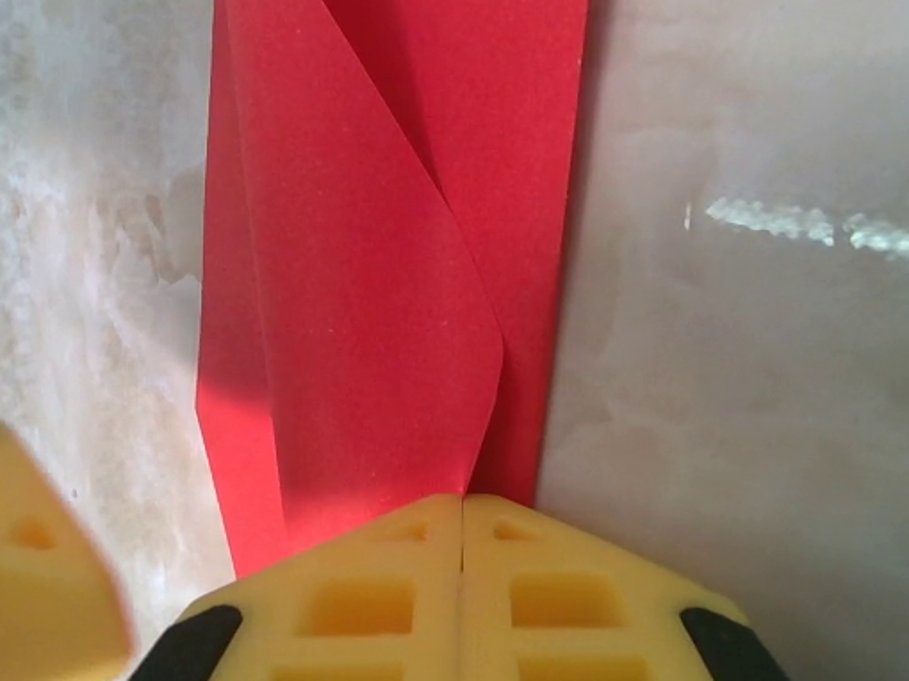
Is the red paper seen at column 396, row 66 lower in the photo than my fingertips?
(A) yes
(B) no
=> (B) no
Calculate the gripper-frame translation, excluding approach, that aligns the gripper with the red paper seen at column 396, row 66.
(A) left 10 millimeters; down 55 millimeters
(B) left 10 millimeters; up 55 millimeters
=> (B) left 10 millimeters; up 55 millimeters
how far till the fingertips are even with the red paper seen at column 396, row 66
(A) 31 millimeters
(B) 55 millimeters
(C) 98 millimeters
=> (A) 31 millimeters
